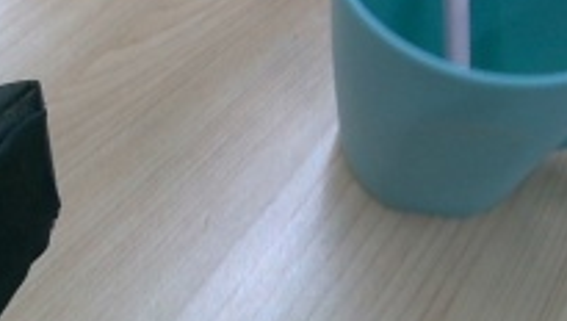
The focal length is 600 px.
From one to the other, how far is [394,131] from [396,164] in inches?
0.86

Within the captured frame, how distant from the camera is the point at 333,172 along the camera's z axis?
0.238m

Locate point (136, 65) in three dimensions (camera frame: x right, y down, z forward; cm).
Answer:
(-6.5, -4.3, 26.6)

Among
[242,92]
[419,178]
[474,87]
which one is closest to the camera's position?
[474,87]

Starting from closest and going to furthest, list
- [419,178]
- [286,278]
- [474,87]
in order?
[474,87]
[419,178]
[286,278]

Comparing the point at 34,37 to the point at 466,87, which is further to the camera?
the point at 34,37

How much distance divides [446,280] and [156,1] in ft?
0.593

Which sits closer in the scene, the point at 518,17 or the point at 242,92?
the point at 518,17

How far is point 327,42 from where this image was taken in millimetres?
268

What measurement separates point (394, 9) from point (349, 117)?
0.150 ft

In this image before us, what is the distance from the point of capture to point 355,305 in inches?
8.39

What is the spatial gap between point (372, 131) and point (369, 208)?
0.051 metres

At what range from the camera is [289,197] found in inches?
9.19

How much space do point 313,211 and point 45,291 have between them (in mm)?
100

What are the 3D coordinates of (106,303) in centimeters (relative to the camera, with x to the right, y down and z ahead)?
(-6.2, 5.0, 21.7)

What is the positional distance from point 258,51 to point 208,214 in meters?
0.080

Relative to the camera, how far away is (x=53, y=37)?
27.4 cm

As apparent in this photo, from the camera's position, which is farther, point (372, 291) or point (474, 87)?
point (372, 291)

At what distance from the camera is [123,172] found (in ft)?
0.789

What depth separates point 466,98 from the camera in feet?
0.470

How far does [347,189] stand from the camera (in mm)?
234

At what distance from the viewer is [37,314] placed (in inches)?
8.49

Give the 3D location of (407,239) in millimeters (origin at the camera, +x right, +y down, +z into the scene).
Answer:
(46, 29, 224)
